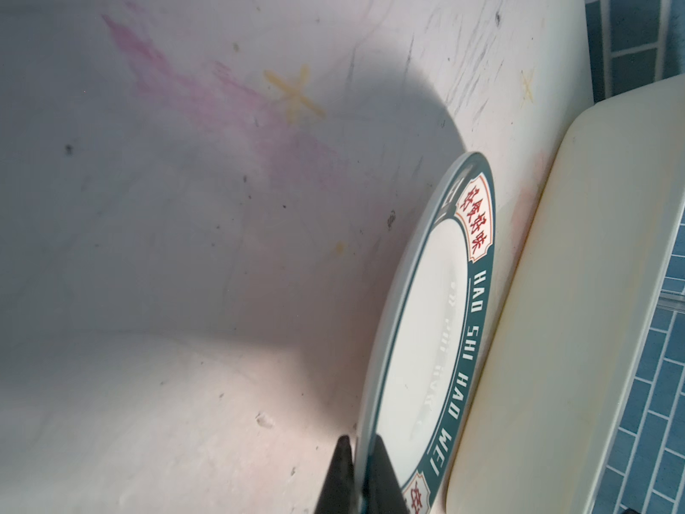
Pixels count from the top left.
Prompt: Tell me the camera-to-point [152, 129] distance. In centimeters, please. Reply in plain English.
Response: 8.1cm or so.

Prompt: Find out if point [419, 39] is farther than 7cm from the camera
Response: Yes

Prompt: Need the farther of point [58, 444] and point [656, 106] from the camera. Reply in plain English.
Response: Point [656, 106] is farther.

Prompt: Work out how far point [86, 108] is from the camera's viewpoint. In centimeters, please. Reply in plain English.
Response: Roughly 7.3cm from the viewpoint.

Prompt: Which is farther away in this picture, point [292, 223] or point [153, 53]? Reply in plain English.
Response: Point [292, 223] is further.

